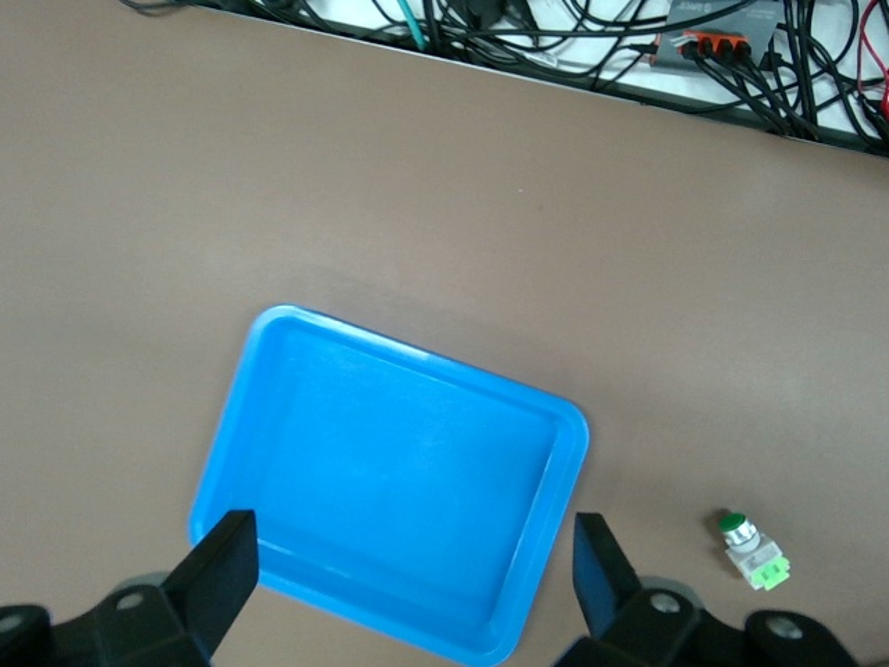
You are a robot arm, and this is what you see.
Q: How wide do my fingers need to spread to hold the white-and-green connector at x=750, y=553 in cm? Tell me briefly.
A: The white-and-green connector at x=750, y=553: about 4.0 cm.
Q: How far from the camera would you say the white-and-green connector at x=750, y=553 is in cm? Tell me briefly.
A: About 47.5 cm.
